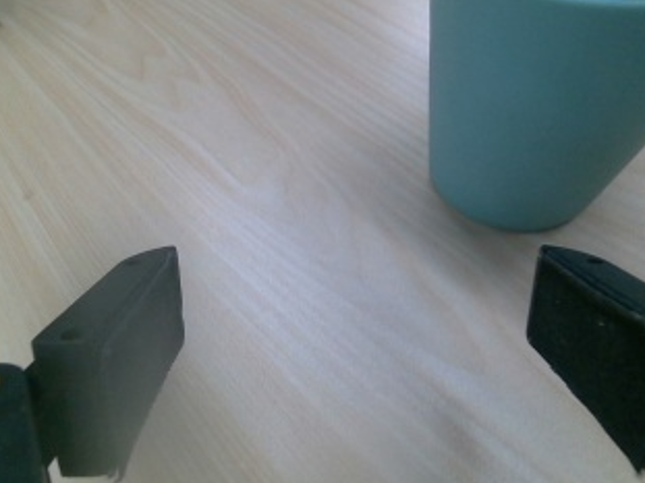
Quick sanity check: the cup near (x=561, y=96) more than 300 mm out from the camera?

no

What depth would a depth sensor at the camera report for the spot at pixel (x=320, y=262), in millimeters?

188 mm.

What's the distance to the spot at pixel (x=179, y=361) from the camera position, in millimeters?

Around 171 mm.

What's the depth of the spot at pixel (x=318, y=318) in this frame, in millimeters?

Roughly 175 mm.

